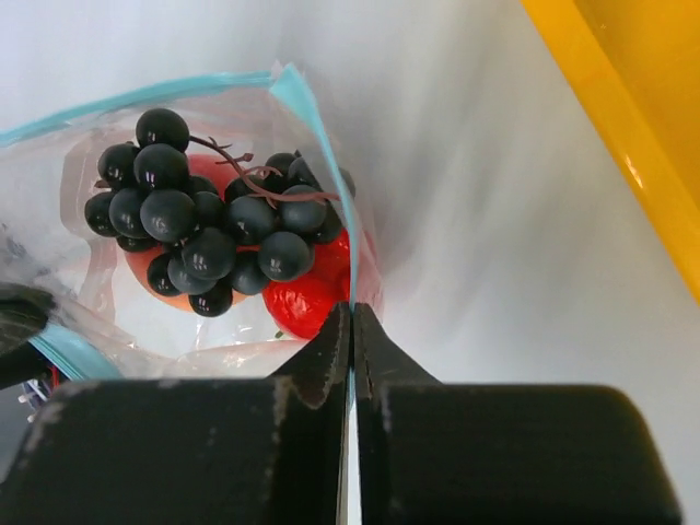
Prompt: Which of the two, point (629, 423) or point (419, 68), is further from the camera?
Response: point (419, 68)

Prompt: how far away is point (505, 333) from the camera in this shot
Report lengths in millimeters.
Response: 234mm

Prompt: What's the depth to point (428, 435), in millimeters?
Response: 43mm

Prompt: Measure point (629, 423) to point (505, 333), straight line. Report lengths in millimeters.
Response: 199mm

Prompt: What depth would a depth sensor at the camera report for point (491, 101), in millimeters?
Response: 224mm

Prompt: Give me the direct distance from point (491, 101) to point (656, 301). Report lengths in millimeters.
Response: 124mm

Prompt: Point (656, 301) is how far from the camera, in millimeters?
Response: 198mm

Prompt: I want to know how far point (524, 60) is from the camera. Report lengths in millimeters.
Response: 214mm

